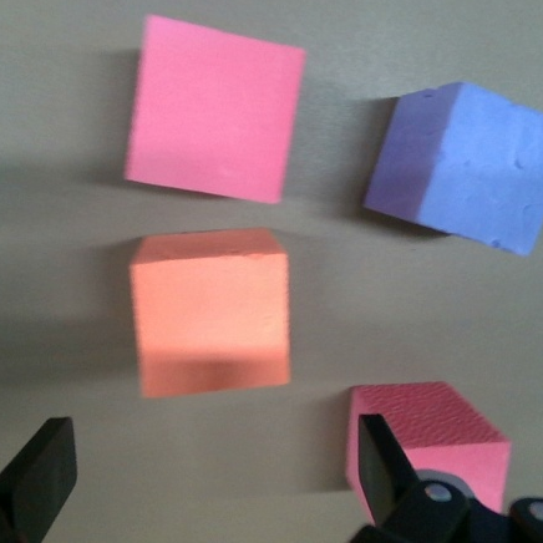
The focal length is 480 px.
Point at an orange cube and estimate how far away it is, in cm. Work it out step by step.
Pixel: (211, 311)
Endpoints: (134, 318), (289, 306)
Size in the image = √((289 - 134)² + (318 - 306)²) = 155 px
Real size ≈ 6.2 cm
Depth = focal length · real size / size in the image = 480 · 6.2 / 155 = 19.2 cm
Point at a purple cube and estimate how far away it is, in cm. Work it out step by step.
Pixel: (471, 169)
Endpoints: (447, 231), (494, 94)
Size in the image = √((494 - 447)² + (231 - 94)²) = 145 px
Real size ≈ 5.9 cm
Depth = focal length · real size / size in the image = 480 · 5.9 / 145 = 19.5 cm
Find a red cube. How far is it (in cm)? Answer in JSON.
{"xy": [434, 437], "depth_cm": 23.6}
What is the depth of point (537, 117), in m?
0.199
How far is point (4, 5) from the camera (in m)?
0.215
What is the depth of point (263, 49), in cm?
17.8
